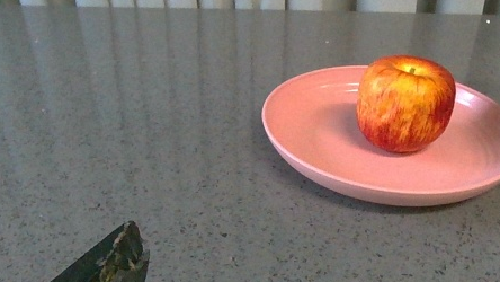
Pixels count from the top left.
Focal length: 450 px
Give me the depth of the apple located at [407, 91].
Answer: 29.9 centimeters.
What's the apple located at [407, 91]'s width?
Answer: 6.6 centimeters.
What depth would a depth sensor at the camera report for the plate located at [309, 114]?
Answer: 38.2 centimeters.
